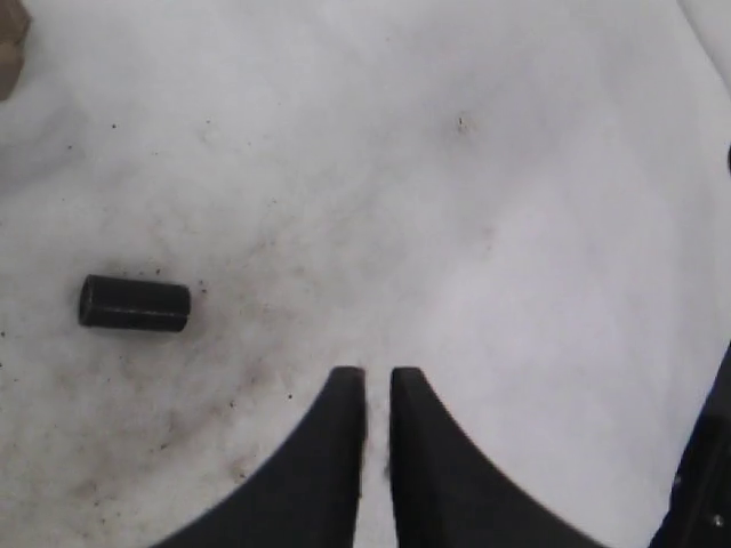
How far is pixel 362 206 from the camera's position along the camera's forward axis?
0.915 ft

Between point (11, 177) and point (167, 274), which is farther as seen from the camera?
point (167, 274)

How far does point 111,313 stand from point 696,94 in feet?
1.729

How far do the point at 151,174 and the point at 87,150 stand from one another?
0.023 meters

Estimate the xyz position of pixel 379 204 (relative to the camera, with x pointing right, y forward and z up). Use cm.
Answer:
(0.7, 28.5, 2.3)

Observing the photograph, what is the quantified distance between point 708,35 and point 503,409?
424 millimetres

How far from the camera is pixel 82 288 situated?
19.7cm

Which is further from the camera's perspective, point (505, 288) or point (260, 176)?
point (505, 288)

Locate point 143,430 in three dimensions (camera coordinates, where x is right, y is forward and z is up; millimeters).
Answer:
(-80, 204, -65)

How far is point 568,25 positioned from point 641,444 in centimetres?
29.6

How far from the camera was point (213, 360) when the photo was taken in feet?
0.732

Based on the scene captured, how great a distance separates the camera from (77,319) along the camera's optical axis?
198 mm

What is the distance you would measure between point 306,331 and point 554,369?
0.170 m

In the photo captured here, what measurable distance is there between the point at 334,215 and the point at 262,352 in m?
0.073

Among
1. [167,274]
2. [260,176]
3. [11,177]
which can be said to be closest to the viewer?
[11,177]

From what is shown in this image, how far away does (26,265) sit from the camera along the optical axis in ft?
0.631

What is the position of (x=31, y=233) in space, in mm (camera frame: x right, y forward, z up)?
(-114, 195, 6)

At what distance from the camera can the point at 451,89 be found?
0.330m

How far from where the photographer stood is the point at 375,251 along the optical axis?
27.8 cm

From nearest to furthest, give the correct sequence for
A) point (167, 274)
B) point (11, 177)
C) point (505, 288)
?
1. point (11, 177)
2. point (167, 274)
3. point (505, 288)

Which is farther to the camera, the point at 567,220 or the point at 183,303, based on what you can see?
the point at 567,220

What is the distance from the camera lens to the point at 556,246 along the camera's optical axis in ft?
1.185

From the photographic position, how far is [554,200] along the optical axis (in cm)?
36.8
